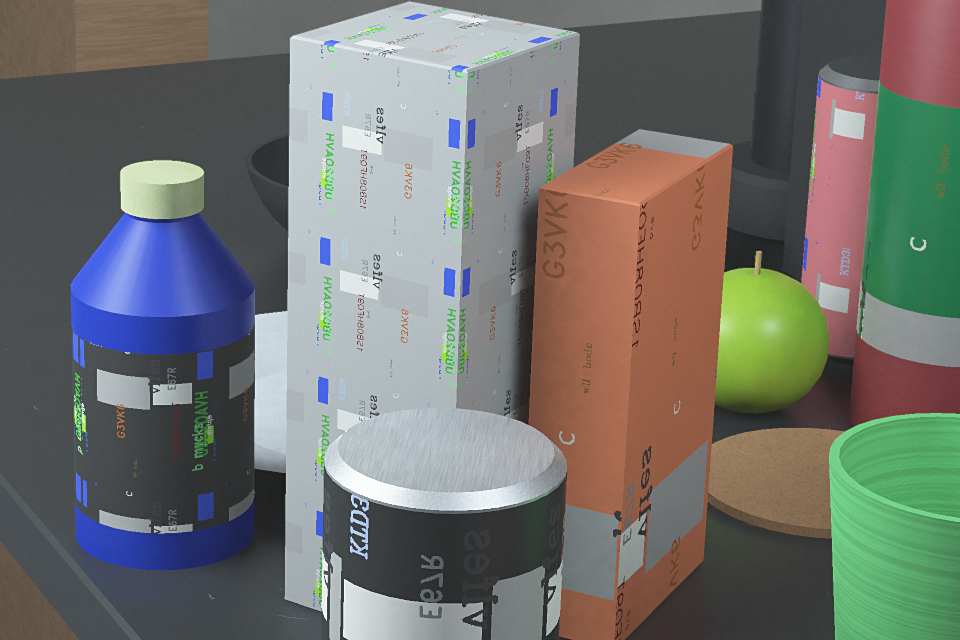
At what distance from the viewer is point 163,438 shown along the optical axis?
0.921 metres

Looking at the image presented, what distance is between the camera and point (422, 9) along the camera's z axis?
35.04 inches

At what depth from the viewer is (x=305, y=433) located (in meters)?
0.891

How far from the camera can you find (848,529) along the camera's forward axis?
0.757 meters

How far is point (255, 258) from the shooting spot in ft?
4.195

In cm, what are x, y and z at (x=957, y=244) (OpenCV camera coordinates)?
(19.4, -3.1, 103.7)

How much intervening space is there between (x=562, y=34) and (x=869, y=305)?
266 mm

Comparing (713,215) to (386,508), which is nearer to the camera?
(386,508)

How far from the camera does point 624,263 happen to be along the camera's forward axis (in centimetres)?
84.3

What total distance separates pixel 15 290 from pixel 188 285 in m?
0.333

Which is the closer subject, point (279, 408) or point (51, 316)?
point (279, 408)

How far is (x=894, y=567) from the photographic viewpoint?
2.440 feet

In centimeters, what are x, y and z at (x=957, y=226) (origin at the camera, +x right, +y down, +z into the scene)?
(19.4, -3.8, 103.4)

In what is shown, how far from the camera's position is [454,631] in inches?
29.68

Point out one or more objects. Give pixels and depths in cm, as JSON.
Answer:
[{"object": "box", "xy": [630, 367], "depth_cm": 85.3}]

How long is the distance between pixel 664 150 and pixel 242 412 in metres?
0.184

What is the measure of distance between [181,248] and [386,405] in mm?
104

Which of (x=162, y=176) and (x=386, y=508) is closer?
(x=386, y=508)
